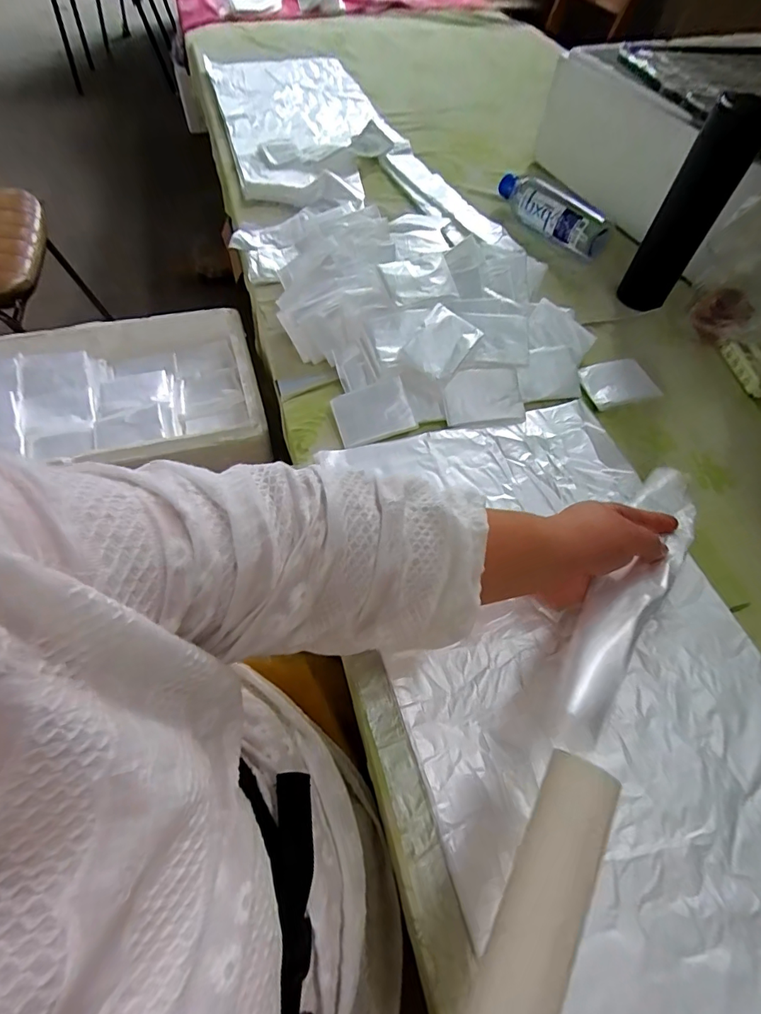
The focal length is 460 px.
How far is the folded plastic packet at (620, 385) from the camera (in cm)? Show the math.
Endpoints: (583, 391), (649, 376)
Physical size ~ 8.1 cm
Size in the image = sqrt((649 - 583)**2 + (391 - 376)**2) = 68 px
Distance = focal length * physical size / size in the image = 460 * 8.1 / 68 = 54.8 cm
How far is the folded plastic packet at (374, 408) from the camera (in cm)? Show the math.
Endpoints: (336, 425), (407, 401)
Physical size ~ 8.4 cm
Size in the image = sqrt((407 - 336)**2 + (425 - 401)**2) = 75 px
Distance = focal length * physical size / size in the image = 460 * 8.4 / 75 = 51.5 cm
